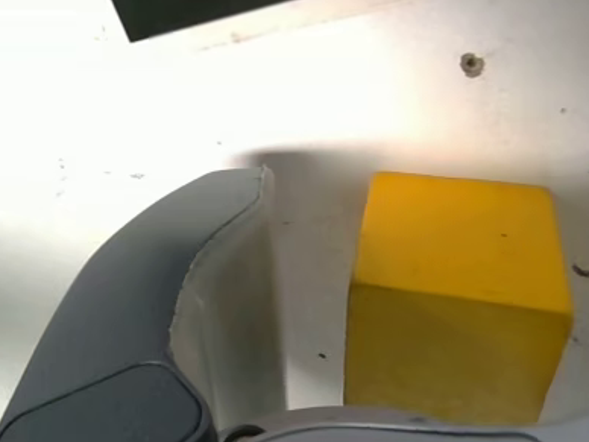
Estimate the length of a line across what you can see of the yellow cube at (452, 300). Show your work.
Physical span ≈ 3.9 cm
Endpoints: (351, 291), (572, 311)
Span in the image = √((572 - 351)² + (311 - 291)²) = 222 px
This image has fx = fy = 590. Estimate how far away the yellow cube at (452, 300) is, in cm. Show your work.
Depth = focal length · physical span / span in the image = 590 · 3.9 / 222 = 10.4 cm
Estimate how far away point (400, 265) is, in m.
0.114
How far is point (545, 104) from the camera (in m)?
0.121
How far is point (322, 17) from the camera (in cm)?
12.2
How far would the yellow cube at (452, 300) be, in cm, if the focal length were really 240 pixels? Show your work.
Depth = focal length · physical span / span in the image = 240 · 3.9 / 222 = 4.2 cm
